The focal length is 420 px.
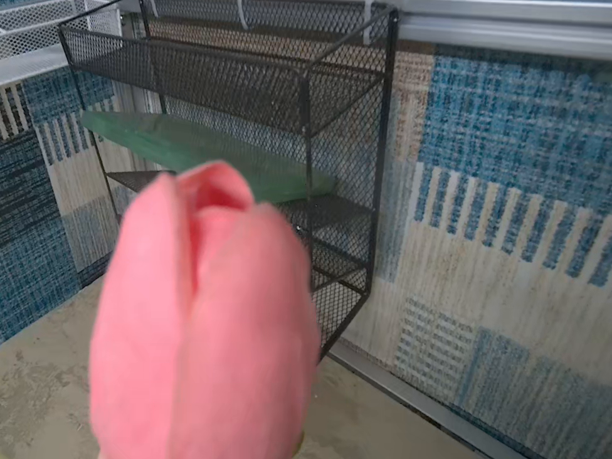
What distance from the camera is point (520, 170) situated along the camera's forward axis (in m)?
0.40

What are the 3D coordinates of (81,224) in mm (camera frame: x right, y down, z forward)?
(-369, -6, 633)

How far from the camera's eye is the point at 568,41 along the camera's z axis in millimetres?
307

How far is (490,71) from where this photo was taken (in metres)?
0.38

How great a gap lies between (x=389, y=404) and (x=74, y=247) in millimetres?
499

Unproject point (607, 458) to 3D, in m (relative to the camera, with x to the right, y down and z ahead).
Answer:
(0.251, 0.186, 0.486)

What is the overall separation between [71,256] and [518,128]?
611mm

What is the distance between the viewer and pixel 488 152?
409mm

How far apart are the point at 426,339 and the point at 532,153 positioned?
22.4cm

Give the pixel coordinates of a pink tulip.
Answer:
(202, 343)

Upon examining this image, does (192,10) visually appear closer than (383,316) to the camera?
Yes

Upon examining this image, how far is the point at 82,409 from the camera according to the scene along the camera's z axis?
0.47 metres

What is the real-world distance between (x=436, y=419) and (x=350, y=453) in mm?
106

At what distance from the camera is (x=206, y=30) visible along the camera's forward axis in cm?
45.0

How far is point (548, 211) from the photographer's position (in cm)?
40.9

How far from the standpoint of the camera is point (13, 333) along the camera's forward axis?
591 mm

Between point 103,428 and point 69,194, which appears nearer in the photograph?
point 103,428
